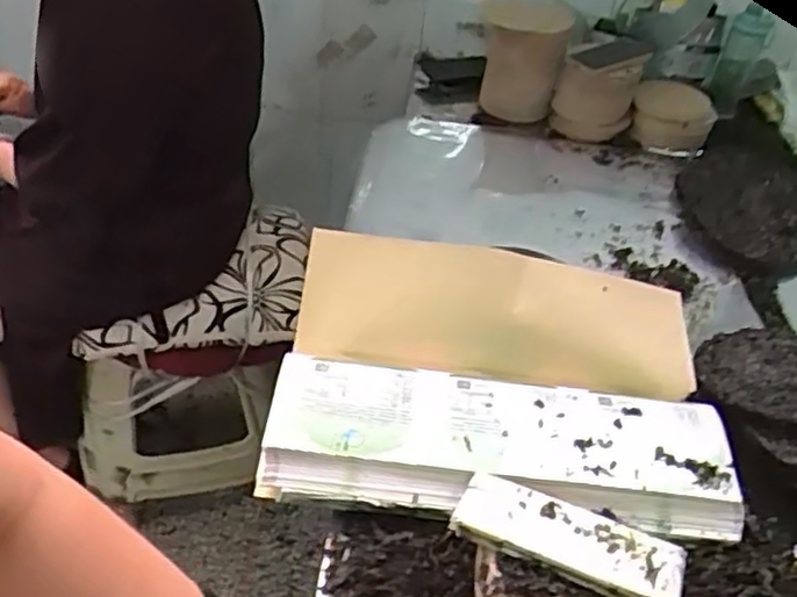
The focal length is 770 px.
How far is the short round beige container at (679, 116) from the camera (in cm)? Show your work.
Edge pixels: (633, 116), (717, 116)
Actual size: about 15.6 cm
Size in pixels = 717 - 633 = 84 px
Distance = focal length * actual size / size in pixels = 770 * 15.6 / 84 = 143.0 cm
